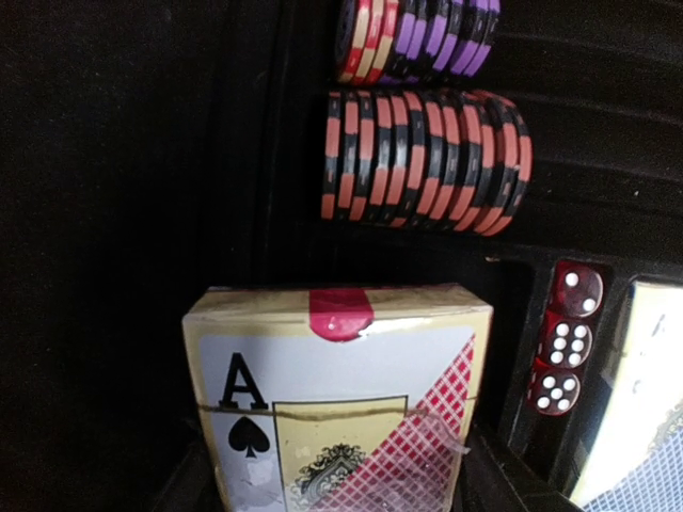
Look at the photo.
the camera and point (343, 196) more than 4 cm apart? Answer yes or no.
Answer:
yes
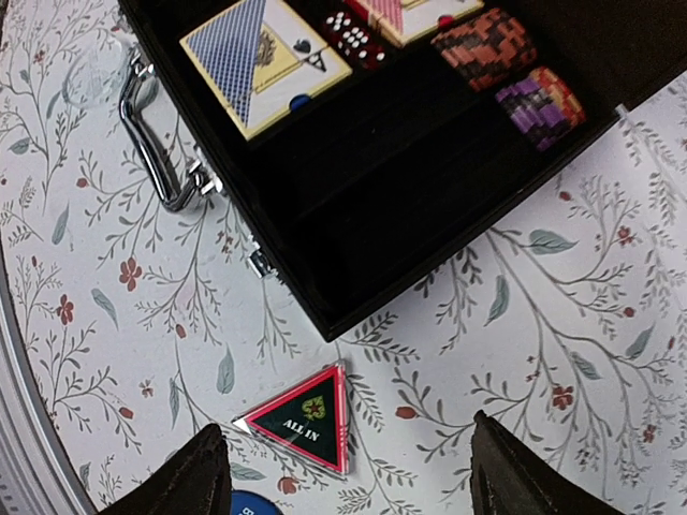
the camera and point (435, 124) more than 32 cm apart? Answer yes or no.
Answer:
no
